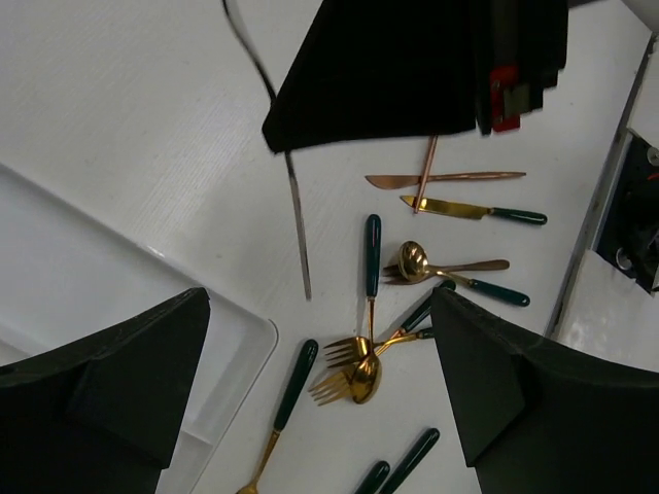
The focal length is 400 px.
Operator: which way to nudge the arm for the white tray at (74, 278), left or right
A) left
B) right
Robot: A
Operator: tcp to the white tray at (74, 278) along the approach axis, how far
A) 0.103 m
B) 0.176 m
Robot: A
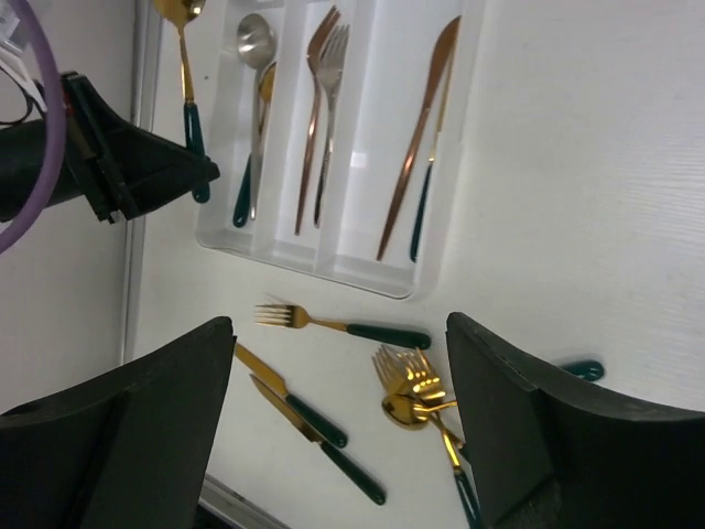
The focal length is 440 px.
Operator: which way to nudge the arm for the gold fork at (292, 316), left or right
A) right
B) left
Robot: B
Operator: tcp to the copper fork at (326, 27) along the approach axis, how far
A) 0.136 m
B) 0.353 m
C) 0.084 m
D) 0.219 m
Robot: B
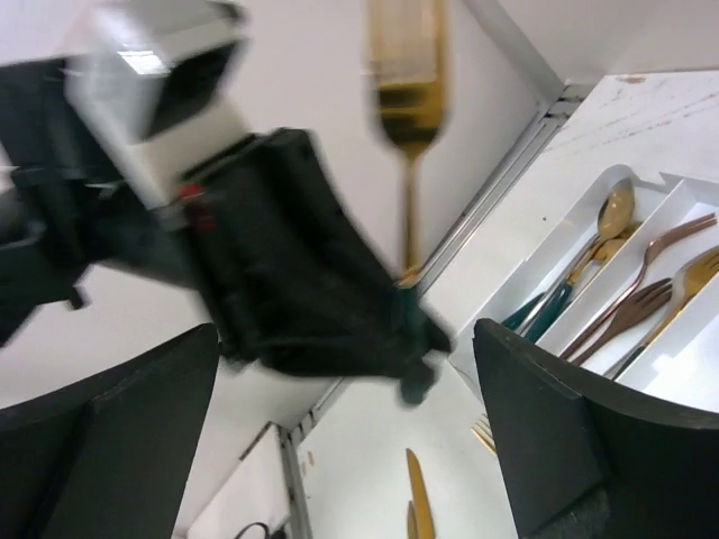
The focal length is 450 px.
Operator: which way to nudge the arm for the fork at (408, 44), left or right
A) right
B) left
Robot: A
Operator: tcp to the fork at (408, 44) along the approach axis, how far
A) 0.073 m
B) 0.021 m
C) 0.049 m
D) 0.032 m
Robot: C
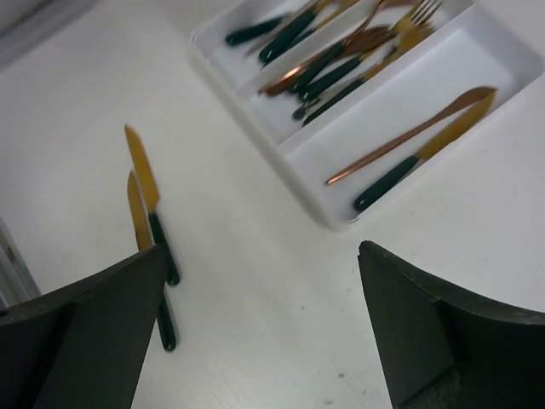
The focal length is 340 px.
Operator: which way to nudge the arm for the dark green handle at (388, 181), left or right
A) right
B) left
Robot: A
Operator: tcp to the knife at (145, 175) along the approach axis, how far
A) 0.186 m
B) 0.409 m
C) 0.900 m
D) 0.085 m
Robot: A
